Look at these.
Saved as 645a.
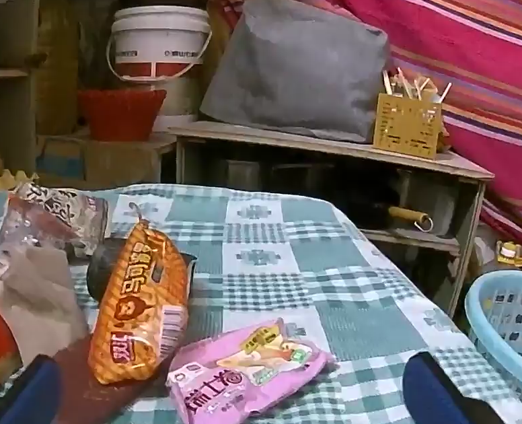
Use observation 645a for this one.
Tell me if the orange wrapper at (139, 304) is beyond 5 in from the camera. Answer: Yes
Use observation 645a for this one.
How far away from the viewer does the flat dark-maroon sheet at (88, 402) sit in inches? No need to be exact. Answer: 8 in
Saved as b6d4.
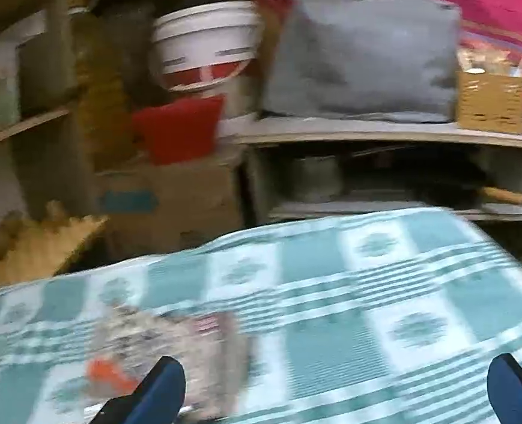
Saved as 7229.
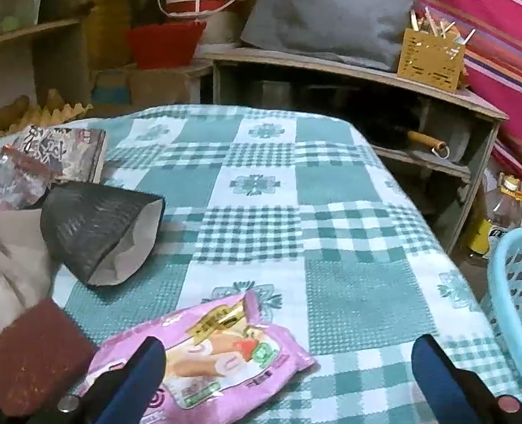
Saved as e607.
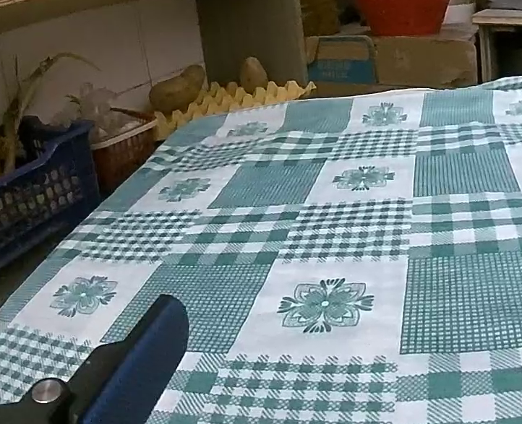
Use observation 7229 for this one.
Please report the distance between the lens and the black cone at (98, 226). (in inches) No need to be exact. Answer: 7 in
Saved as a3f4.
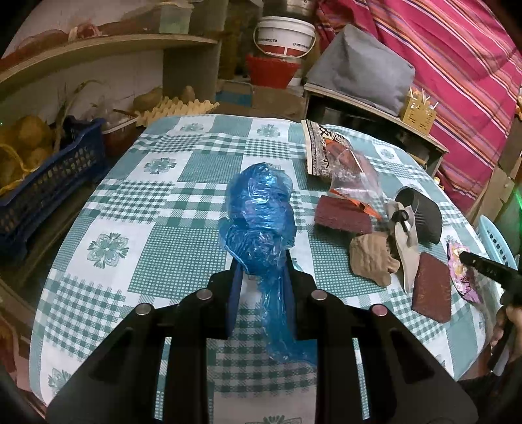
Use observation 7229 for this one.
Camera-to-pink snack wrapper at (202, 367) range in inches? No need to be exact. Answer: 5 in
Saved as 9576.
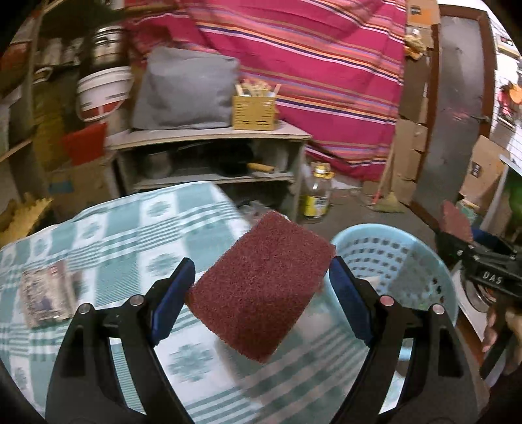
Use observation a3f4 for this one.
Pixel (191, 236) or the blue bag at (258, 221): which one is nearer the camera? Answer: The blue bag at (258, 221)
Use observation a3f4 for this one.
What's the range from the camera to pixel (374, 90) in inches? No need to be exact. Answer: 27 in
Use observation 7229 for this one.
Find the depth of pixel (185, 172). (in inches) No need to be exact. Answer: 13 in
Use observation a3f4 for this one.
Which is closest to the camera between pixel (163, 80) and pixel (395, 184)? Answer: Pixel (395, 184)
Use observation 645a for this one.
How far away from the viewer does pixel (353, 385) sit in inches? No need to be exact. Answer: 10 in
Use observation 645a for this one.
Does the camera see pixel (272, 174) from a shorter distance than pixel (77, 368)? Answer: No
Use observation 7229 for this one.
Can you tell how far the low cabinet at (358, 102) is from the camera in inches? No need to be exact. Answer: 38 in
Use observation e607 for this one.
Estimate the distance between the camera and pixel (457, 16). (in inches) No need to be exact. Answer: 35 in
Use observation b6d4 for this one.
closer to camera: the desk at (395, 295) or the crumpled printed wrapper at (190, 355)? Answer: The crumpled printed wrapper
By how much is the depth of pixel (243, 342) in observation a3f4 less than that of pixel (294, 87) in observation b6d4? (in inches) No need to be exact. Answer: 32 in
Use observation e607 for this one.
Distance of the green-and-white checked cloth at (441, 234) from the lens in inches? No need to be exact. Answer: 10 in
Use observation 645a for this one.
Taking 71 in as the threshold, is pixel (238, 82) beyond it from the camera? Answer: No
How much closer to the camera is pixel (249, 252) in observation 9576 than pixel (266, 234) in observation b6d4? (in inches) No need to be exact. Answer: 13 in
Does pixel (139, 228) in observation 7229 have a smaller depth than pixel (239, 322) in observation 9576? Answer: No
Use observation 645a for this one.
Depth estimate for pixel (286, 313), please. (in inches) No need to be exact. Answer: 14 in
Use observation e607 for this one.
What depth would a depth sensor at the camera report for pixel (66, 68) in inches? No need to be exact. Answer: 28 in
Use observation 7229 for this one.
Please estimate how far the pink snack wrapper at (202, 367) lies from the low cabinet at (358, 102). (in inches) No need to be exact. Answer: 39 in
